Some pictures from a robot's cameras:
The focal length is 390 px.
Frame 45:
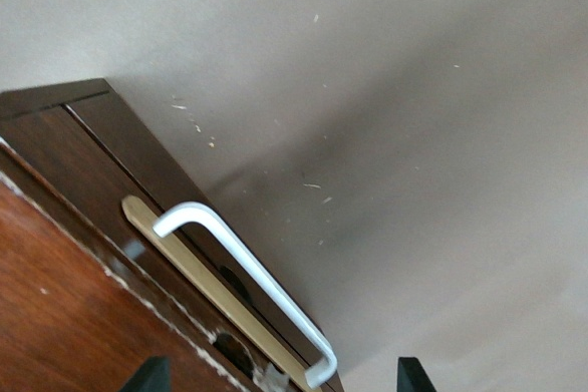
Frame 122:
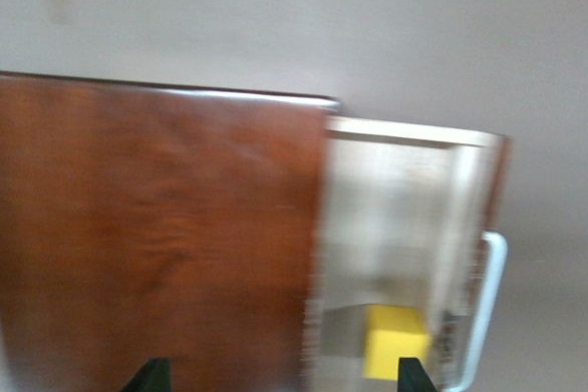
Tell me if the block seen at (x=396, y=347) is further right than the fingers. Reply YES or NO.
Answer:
YES
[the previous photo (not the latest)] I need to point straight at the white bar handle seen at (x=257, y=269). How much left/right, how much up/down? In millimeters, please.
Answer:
Pointing the fingers straight at the white bar handle seen at (x=257, y=269) calls for a shift of 21mm to the left and 29mm up.
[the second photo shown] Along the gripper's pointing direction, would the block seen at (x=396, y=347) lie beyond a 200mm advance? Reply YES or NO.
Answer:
NO
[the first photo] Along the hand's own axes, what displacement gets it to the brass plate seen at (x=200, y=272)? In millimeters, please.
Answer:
The hand-frame displacement from the fingertips to the brass plate seen at (x=200, y=272) is 56mm to the left, 28mm up and 75mm forward.
